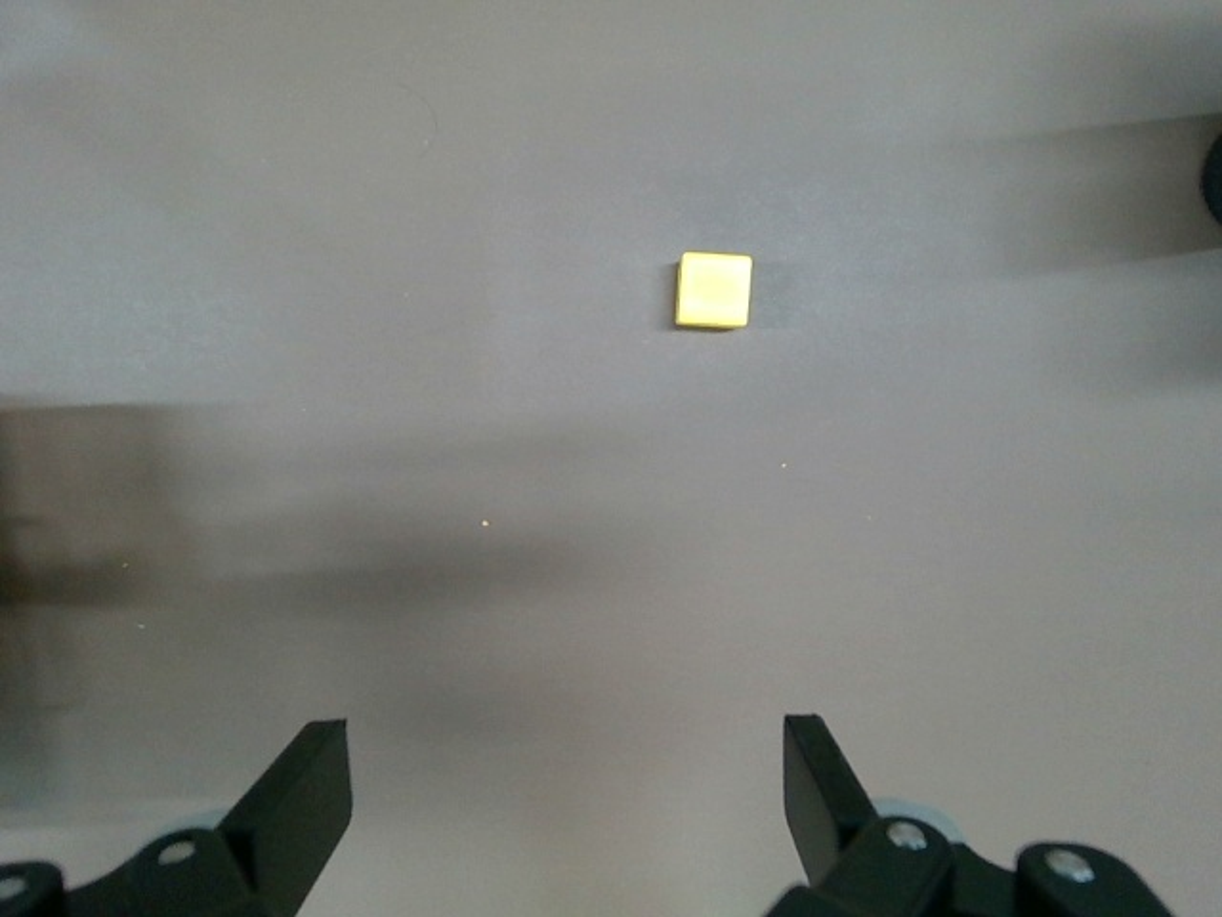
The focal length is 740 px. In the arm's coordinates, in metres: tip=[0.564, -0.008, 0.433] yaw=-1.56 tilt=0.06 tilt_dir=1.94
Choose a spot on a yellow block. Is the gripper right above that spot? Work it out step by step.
Yellow block: pixel (713, 291)
Going straight down, the gripper lands at: (627, 461)
Gap right in the image ≈ 0.064 m
Gap up in the image ≈ 0.128 m
Image right, in the arm's axes = (cos(yaw), sin(yaw)) = (cos(-1.56), sin(-1.56)) = (0.011, -1.000)
Image up, in the arm's axes = (-sin(yaw), cos(yaw)) = (1.000, 0.011)
Move = gap right * image right + gap up * image up = 0.064 * (0.011, -1.000) + 0.128 * (1.000, 0.011) = (0.129, -0.063) m
New position = tip + move = (0.564, -0.008) + (0.129, -0.063) = (0.693, -0.071) m
Length of the move = sqrt(0.129^2 + (-0.063)^2) = 0.144 m
Lined up (within 0.02 m)? 0.144 >= 0.02, so no
